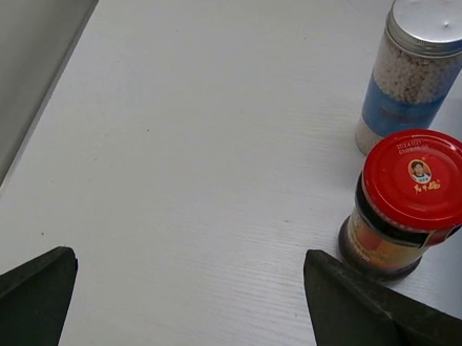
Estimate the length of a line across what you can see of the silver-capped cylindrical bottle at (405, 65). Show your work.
Actual size ~ 5.9 cm
Edges: (377, 51), (450, 88)
Size in pixels = sqrt((450 - 377)**2 + (88 - 51)**2) = 82 px
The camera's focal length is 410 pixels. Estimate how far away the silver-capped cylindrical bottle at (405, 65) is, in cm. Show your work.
Distance from the camera = focal length * actual size / size in pixels = 410 * 5.9 / 82 = 29.5 cm
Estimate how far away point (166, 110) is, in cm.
45.9
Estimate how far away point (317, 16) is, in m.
0.479
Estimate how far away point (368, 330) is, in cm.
9.0
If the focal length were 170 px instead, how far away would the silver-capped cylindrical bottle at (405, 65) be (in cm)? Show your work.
Distance from the camera = focal length * actual size / size in pixels = 170 * 5.9 / 82 = 12.2 cm
